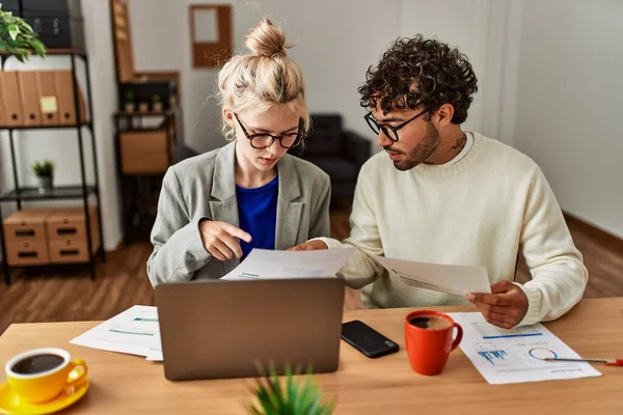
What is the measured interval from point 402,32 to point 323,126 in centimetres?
120

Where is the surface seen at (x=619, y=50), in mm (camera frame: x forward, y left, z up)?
(4195, -2210, 1129)

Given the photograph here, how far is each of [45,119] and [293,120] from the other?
2755mm

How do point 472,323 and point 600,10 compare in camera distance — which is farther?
point 600,10

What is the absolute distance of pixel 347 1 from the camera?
6.17m

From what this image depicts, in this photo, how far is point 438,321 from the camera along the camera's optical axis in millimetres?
1085

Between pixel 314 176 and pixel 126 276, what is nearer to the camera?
pixel 314 176

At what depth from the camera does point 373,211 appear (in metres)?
1.62

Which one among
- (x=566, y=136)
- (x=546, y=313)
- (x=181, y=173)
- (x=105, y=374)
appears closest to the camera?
(x=105, y=374)

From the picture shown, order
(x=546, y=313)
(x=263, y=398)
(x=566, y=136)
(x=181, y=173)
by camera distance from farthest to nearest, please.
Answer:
(x=566, y=136) > (x=181, y=173) > (x=546, y=313) > (x=263, y=398)

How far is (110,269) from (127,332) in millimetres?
2915

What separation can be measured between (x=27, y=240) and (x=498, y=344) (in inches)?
132

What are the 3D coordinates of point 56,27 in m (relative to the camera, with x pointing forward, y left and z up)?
(3.53, 1.54, 1.09)

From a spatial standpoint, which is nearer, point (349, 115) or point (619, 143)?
point (619, 143)

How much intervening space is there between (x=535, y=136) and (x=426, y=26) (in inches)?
56.3

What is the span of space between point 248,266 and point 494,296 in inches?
20.4

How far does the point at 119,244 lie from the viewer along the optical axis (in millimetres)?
4453

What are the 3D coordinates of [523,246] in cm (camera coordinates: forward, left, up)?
(154, -56, -10)

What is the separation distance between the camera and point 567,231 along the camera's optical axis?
4.91 ft

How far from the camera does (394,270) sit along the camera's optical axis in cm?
123

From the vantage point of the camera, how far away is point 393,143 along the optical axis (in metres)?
1.51

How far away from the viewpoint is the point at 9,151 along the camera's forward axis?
3.99 meters

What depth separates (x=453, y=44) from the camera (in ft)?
17.2
